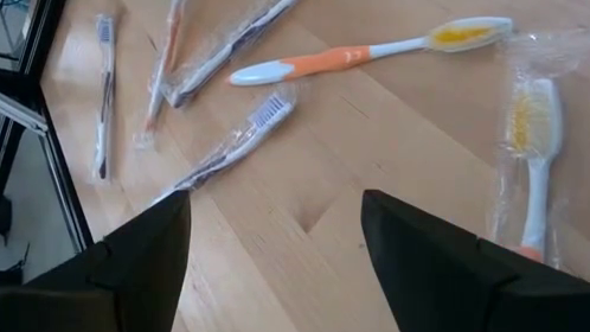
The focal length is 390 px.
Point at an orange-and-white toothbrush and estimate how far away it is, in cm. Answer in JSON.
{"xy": [466, 33], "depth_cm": 16.4}
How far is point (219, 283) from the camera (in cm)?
27.9
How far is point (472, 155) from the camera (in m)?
0.169
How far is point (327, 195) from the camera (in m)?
0.221
